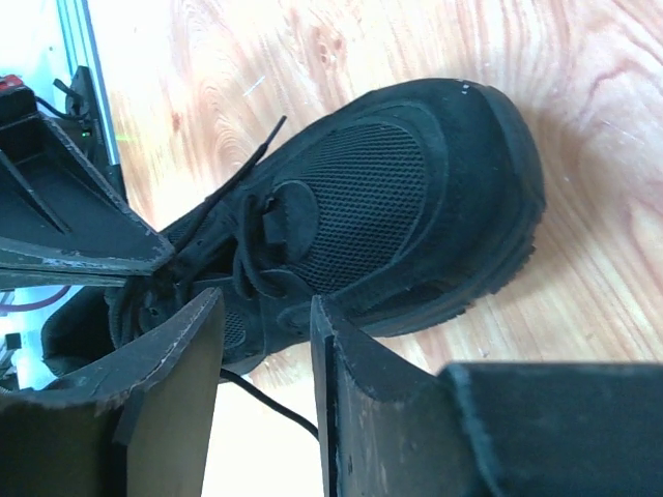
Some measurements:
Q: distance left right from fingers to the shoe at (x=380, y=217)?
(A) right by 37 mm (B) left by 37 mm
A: A
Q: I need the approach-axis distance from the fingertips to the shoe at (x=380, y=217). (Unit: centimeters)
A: 1.7 cm
